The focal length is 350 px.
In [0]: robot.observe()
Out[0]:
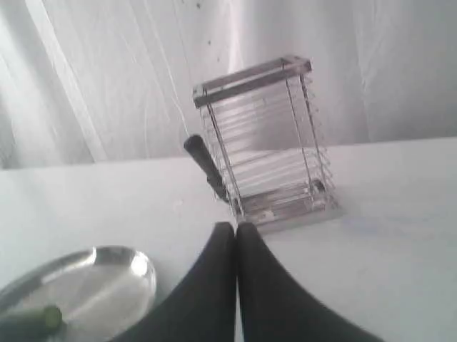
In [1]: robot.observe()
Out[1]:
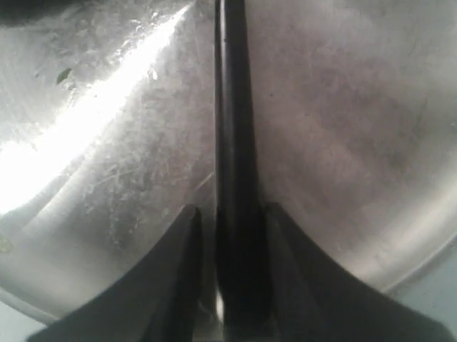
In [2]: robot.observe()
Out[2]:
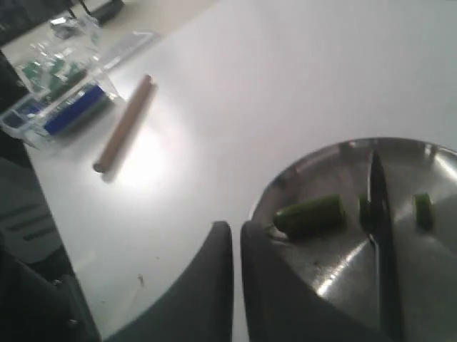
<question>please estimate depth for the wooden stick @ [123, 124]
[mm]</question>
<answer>approx. 732 millimeters</answer>
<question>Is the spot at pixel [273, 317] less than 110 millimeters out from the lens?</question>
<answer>yes</answer>
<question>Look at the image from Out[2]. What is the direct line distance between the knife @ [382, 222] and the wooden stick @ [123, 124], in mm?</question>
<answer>approx. 543 millimeters</answer>
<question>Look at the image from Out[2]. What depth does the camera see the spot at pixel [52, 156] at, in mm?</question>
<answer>approx. 782 millimeters</answer>
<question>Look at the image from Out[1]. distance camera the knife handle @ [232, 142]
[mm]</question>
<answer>approx. 126 millimeters</answer>
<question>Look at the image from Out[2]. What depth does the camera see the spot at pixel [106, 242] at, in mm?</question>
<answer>approx. 509 millimeters</answer>
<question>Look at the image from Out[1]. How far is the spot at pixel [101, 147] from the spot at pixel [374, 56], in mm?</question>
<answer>approx. 102 millimeters</answer>
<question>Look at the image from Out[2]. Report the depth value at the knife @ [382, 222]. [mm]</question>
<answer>approx. 364 millimeters</answer>
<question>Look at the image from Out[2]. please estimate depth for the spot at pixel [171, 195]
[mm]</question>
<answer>approx. 536 millimeters</answer>
